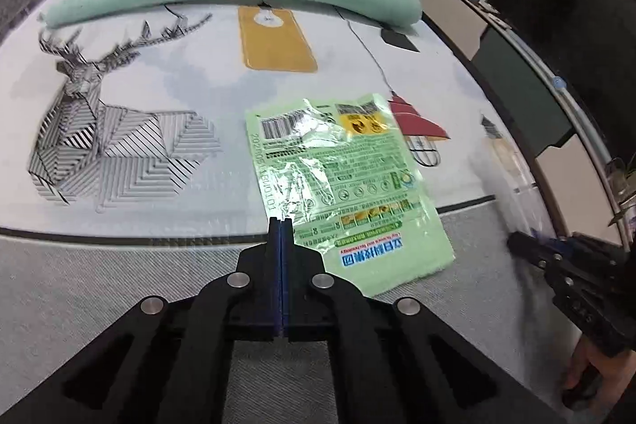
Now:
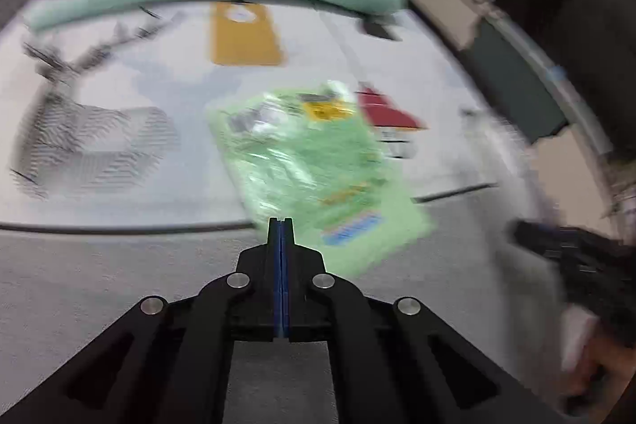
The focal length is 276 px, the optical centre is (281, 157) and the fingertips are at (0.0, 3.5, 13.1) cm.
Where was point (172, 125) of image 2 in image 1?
[209, 130]
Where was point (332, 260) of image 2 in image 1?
[360, 274]
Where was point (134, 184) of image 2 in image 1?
[168, 190]
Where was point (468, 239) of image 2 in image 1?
[491, 249]
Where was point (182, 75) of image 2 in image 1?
[215, 78]
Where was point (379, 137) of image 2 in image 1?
[408, 147]
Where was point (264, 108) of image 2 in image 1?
[300, 116]
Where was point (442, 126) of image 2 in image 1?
[463, 136]
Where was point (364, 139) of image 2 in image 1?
[394, 150]
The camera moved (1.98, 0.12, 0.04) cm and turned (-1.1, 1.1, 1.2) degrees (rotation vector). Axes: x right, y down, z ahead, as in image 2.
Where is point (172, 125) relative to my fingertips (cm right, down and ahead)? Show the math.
Match in image 1: (209, 130)
Lens distortion: too large to triangulate
Depth by eye: about 15.6 cm
Right of the camera: about -6.6 cm
Down from the camera: about -1.9 cm
Offset = (right, down, depth) - fingertips = (-6.6, -1.9, 15.6) - (0.0, 3.5, 13.1) = (-6.6, -5.4, 2.5) cm
Would closing now pinch that exact spot? no
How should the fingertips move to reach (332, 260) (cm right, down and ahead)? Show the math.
Match in image 1: (360, 274)
Lens distortion: too large to triangulate
Depth by eye: about 13.0 cm
Right of the camera: about 2.6 cm
Down from the camera: about 5.2 cm
Offset = (right, down, depth) - fingertips = (2.6, 5.2, 13.0) - (0.0, 3.5, 13.1) = (2.6, 1.7, -0.1) cm
Would closing now pinch that exact spot? maybe
